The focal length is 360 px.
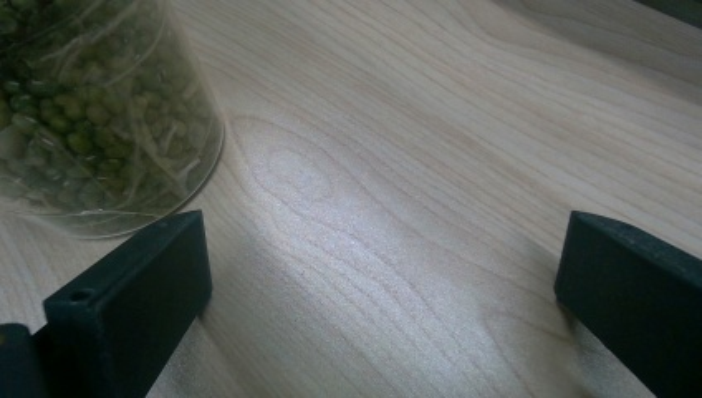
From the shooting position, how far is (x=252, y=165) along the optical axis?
13.4 cm

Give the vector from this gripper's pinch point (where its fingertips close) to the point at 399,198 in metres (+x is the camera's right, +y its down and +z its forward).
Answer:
(0.008, -0.007, 0.014)

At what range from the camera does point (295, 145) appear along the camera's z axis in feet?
0.450

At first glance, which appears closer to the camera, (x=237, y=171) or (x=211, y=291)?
(x=211, y=291)

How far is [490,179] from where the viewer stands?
12.9 centimetres

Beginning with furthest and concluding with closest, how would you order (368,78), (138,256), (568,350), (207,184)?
(368,78), (207,184), (568,350), (138,256)

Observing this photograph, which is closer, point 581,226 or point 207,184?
point 581,226

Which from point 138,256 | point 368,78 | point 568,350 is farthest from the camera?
point 368,78

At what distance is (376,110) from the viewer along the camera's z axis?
0.475 ft

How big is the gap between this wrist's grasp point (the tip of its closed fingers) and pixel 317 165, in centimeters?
3.5

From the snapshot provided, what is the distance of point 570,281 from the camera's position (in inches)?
3.37

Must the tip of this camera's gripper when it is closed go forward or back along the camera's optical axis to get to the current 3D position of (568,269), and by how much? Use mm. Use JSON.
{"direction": "back", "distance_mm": 27}

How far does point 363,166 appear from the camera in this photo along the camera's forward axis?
13.3 cm

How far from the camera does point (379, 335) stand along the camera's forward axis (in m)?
0.106

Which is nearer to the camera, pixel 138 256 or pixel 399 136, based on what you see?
pixel 138 256

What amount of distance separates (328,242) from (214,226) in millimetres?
40

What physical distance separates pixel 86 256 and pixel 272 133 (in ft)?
0.250

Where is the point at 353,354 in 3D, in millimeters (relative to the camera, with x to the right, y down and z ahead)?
(1, 45, 104)

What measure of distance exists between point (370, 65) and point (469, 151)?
0.058m

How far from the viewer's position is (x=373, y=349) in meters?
0.104

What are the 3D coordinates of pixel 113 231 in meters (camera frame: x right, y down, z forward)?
(-0.080, 0.011, 0.121)

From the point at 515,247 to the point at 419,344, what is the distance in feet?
0.147

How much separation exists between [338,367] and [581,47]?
0.168 meters

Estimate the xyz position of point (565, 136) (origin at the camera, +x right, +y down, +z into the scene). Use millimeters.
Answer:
(82, -24, 137)

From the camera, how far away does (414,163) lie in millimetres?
133

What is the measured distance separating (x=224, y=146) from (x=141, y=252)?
0.253 feet

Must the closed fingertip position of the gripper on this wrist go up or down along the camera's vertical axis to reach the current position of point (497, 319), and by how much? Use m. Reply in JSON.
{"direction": "down", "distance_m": 0.029}
